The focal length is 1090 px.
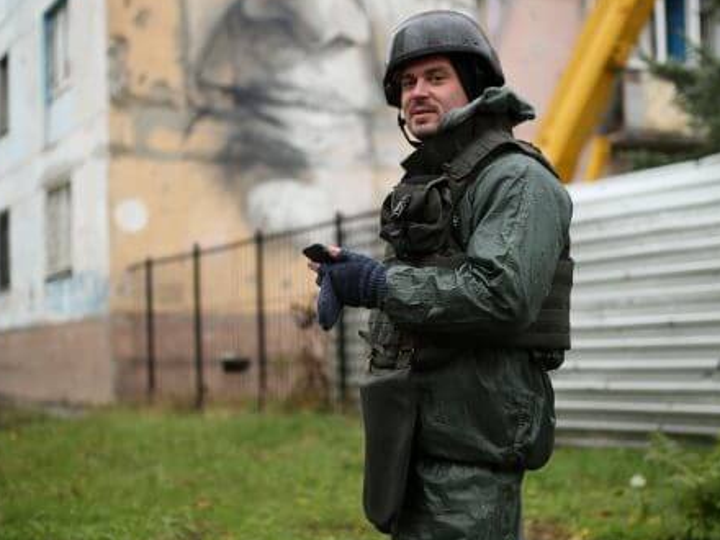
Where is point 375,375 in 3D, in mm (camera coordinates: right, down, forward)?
(38, 255, 2646)

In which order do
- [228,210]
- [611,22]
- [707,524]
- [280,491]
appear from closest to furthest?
1. [707,524]
2. [280,491]
3. [611,22]
4. [228,210]

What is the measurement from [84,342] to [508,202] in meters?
13.8

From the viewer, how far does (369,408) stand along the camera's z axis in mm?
2612

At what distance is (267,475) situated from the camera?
24.4ft

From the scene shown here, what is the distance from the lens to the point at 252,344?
49.3ft

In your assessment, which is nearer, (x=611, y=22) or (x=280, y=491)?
(x=280, y=491)

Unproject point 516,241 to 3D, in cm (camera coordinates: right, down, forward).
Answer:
(35, -6, 245)

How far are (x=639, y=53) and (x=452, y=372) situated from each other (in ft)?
28.9

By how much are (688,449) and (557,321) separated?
16.9 feet

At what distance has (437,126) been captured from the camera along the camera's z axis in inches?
105

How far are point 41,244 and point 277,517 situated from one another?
12557mm

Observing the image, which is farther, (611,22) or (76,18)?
(76,18)

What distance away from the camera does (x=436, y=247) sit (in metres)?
2.61

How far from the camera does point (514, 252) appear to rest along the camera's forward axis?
7.99 ft

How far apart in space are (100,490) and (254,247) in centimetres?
885

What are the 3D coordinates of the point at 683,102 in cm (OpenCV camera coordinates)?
(319, -166, 1075)

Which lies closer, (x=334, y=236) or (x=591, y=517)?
(x=591, y=517)

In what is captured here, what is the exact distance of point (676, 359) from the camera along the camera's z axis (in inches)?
298

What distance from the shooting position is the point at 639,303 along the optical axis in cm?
787

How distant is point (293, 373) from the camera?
1395 cm

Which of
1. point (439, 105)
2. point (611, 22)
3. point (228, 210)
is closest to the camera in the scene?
point (439, 105)

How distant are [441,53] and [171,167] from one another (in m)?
12.8
